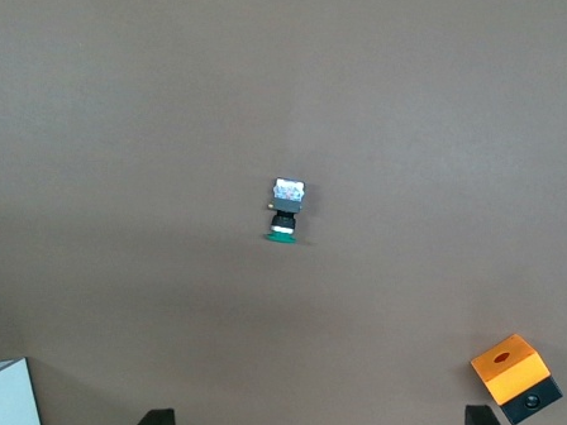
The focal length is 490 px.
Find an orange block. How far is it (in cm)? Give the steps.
Position in the image: (511, 367)
Opposite edges: (484, 383), (536, 352)
Span in pixels = sqrt((536 - 484)^2 + (383 - 352)^2) = 61 px
Physical span: about 7.1 cm
Depth = focal length * physical span / span in pixels = 490 * 7.1 / 61 = 57.0 cm
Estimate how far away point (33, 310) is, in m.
0.64
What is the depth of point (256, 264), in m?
0.63
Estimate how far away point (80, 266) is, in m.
0.63
